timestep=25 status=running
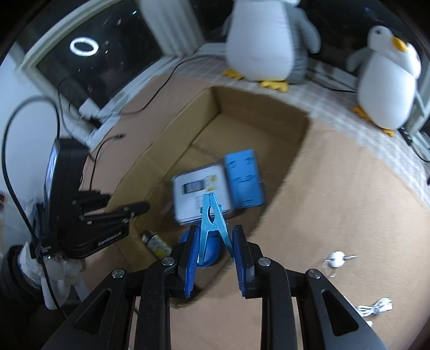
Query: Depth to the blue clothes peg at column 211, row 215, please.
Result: The distance between the lens and the blue clothes peg at column 211, row 215 is 12.3 centimetres.
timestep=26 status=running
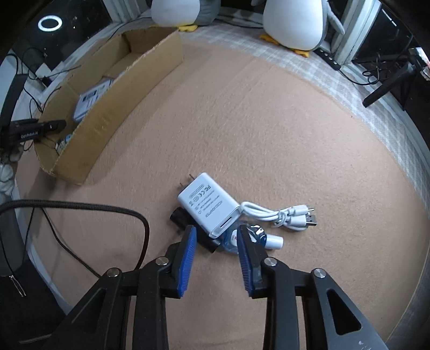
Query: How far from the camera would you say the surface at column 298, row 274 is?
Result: As far as I can tell, the surface at column 298, row 274 is 6.9 centimetres from the camera.
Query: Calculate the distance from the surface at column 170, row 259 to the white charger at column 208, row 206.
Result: Measured point to point, the surface at column 170, row 259 and the white charger at column 208, row 206 are 6.0 centimetres apart.
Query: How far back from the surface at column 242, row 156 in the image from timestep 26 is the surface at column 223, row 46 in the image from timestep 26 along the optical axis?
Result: The extra depth of the surface at column 223, row 46 in the image from timestep 26 over the surface at column 242, row 156 in the image from timestep 26 is 4.9 centimetres.
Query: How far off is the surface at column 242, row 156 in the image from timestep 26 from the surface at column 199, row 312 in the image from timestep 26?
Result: The actual distance between the surface at column 199, row 312 in the image from timestep 26 and the surface at column 242, row 156 in the image from timestep 26 is close to 17.3 centimetres.
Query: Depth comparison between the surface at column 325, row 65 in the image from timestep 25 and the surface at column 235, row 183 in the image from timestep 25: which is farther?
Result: Comparing the surface at column 325, row 65 in the image from timestep 25 with the surface at column 235, row 183 in the image from timestep 25, the object at greater depth is the surface at column 325, row 65 in the image from timestep 25.
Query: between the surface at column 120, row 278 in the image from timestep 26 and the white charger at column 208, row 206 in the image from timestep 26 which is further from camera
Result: Of the two, the surface at column 120, row 278 in the image from timestep 26 and the white charger at column 208, row 206 in the image from timestep 26, the farther is the white charger at column 208, row 206 in the image from timestep 26.
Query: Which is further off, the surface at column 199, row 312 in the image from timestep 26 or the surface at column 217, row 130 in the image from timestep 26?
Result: Of the surface at column 199, row 312 in the image from timestep 26 and the surface at column 217, row 130 in the image from timestep 26, the camera is farther from the surface at column 217, row 130 in the image from timestep 26.
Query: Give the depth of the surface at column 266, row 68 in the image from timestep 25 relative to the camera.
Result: The depth of the surface at column 266, row 68 in the image from timestep 25 is 25.1 centimetres.
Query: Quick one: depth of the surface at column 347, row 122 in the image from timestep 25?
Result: The z-distance from the camera to the surface at column 347, row 122 in the image from timestep 25 is 21.4 centimetres.
